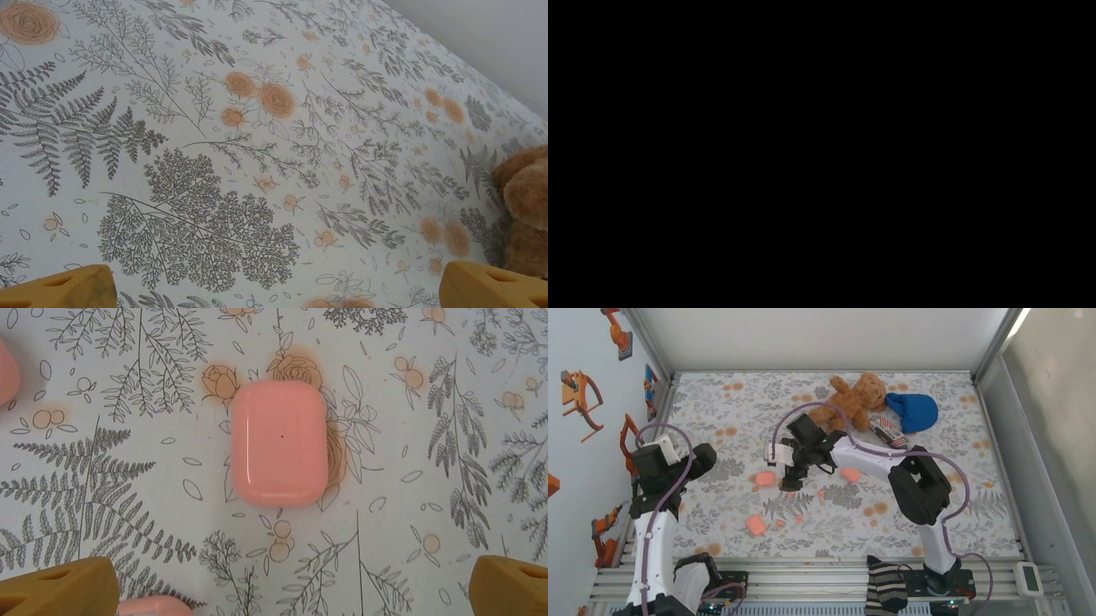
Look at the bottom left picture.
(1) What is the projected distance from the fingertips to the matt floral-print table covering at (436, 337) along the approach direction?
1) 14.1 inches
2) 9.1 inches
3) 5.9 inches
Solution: 3
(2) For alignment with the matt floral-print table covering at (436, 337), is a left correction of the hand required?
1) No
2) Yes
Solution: 1
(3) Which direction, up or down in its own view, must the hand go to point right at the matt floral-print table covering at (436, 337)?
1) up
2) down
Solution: 1
